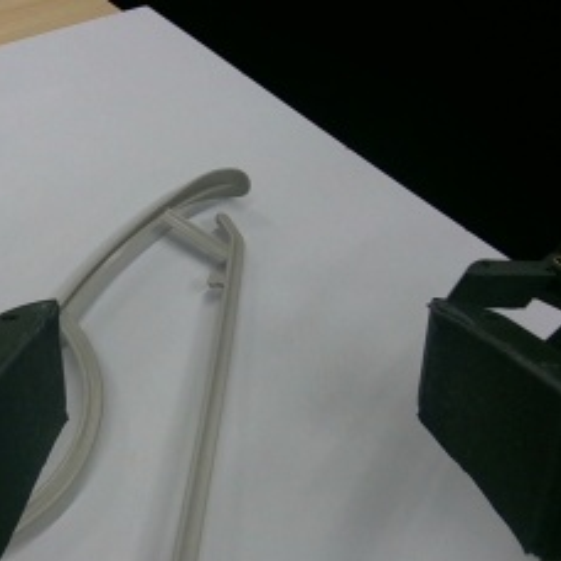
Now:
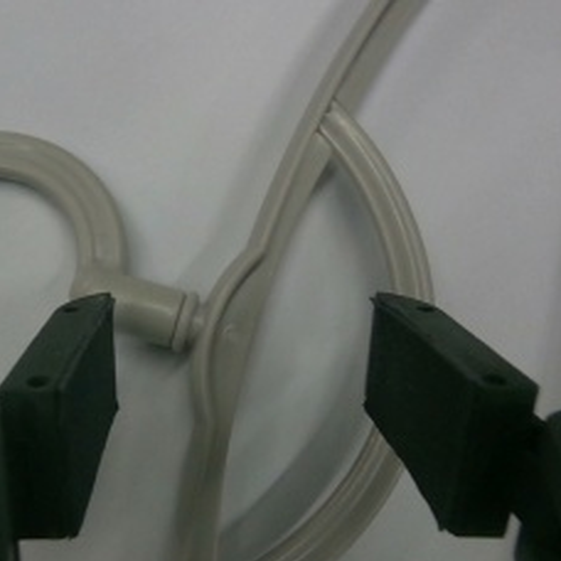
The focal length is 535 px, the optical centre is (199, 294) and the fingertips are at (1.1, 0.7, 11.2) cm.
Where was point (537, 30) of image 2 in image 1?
[174, 285]
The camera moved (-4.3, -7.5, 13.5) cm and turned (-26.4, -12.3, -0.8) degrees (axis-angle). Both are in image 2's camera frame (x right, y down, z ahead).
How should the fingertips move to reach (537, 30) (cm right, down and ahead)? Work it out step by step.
In image 1: (174, 285)
Lens distortion: small
With the camera's turn undone = (174, 285) rotated by (26.4, 12.3, 0.8) degrees = (298, 14)
Disparity in x = 298 - 537 = -239 px
Pixels from centre = 298 - 199 = 99 px
Depth = (focal length * move right - pixels from centre * move ahead) / disparity = (535 * (-4.3) - 99 * 13.5) / (-239) = (-2300.5 - 1336.5) / (-239) = -3637 / (-239) = 15.2 cm
Right of the camera = (x - centre x) * depth / focal length = (537 - 199) * 15.2 / 535 = 9.6 cm
Down from the camera = (y - centre y) * depth / focal length = (30 - 294) * 15.2 / 535 = -7.5 cm
Offset = (right, down, depth) - fingertips = (9.6, -7.5, 15.2) - (1.1, 0.7, 11.2) = (8.5, -8.2, 4.0) cm
Between the fingers? no
